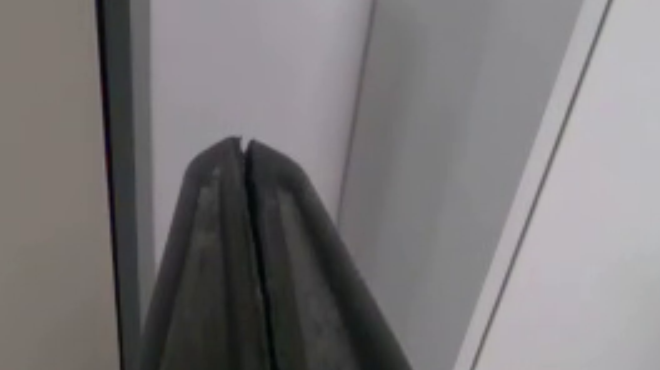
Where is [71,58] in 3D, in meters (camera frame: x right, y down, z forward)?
(-0.096, -0.047, 0.299)

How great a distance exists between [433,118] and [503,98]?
0.336 feet

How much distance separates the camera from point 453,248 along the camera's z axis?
1.527 ft

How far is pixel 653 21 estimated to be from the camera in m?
0.329

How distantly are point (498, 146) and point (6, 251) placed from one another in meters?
0.231

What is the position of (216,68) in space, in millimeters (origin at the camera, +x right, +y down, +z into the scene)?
(-91, -91, 651)

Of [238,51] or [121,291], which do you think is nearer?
[121,291]

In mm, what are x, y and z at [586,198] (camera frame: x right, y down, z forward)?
(108, 6, 386)

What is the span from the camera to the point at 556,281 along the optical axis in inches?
16.52

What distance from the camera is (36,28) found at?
29.0cm

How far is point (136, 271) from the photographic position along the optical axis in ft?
1.231

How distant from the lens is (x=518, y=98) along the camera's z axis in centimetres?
37.8

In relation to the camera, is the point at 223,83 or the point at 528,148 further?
the point at 223,83

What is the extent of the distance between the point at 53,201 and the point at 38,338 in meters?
0.096

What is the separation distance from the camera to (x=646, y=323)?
1.489ft

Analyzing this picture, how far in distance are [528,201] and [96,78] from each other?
0.648 ft

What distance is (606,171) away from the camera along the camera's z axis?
0.376 metres

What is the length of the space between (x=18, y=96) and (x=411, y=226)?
11.52 inches

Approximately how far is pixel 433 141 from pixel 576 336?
129mm

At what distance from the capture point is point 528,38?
1.213ft
